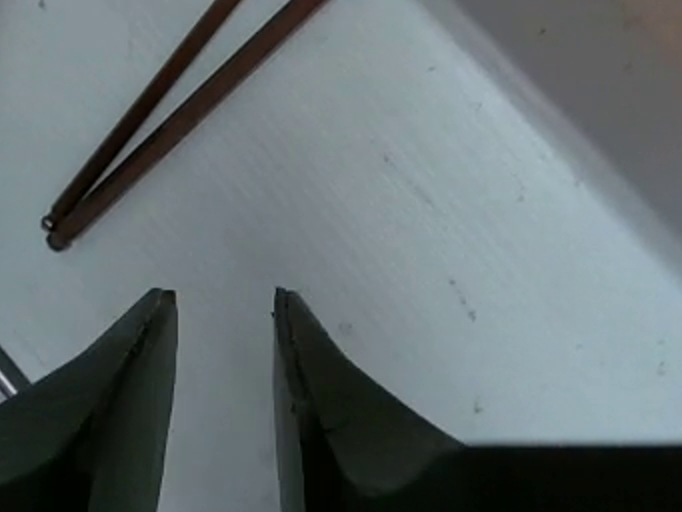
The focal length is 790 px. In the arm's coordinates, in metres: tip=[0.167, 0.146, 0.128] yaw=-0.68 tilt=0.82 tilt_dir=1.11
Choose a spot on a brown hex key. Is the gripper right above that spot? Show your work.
Brown hex key: at (89, 197)
Going straight down, the gripper lands at: (316, 237)
Error right in the picture ≈ -0.080 m
Error up in the picture ≈ 0.012 m
Picture right, in the arm's axes = (cos(yaw), sin(yaw)) = (cos(-0.68), sin(-0.68)) = (0.778, -0.629)
Picture up, in the arm's axes = (-sin(yaw), cos(yaw)) = (0.629, 0.778)
Move = error right * picture right + error up * picture up = -0.080 * (0.778, -0.629) + 0.012 * (0.629, 0.778) = (-0.055, 0.060) m
Target = tip + move = (0.167, 0.146) + (-0.055, 0.060) = (0.112, 0.206) m
Distance to move = sqrt((-0.055)^2 + 0.060^2) = 0.081 m
Lined up (within 0.02 m)? 0.081 >= 0.02, so no
